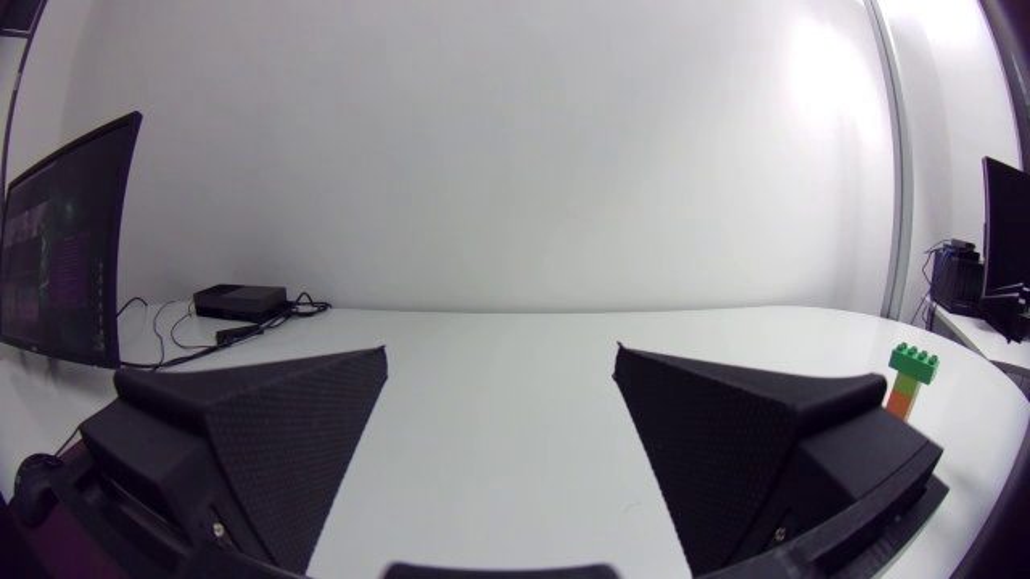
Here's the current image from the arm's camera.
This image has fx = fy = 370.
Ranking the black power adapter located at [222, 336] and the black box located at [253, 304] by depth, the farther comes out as the black box.
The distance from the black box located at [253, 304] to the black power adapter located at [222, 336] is 12.5cm.
